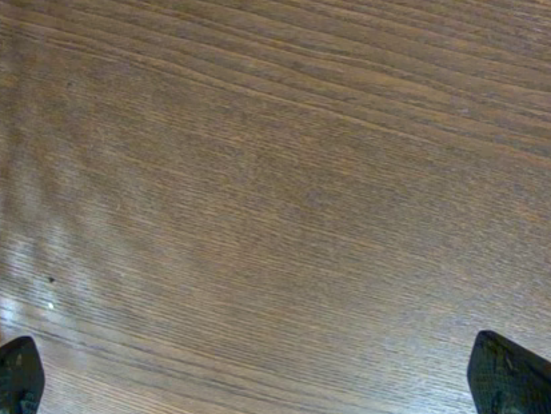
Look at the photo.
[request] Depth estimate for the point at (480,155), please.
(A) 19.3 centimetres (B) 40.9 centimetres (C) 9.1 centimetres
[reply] (A)
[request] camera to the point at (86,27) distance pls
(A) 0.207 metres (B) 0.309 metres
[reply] (A)
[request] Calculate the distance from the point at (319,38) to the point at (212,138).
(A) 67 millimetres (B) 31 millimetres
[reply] (A)
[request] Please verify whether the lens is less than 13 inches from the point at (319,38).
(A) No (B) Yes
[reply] (B)
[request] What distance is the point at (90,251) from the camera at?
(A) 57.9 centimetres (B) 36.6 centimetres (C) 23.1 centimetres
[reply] (C)
